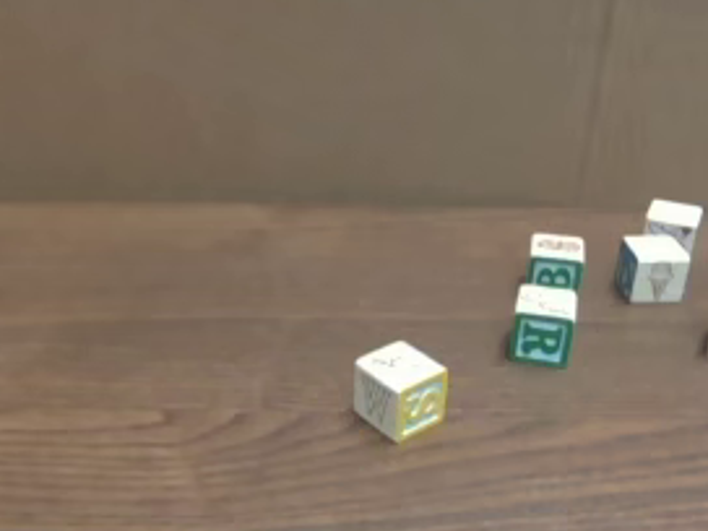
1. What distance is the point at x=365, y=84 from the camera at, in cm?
59.6
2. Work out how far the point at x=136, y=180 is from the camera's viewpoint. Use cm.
63.7
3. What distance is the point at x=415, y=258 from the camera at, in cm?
54.3
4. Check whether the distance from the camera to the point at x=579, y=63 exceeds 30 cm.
yes
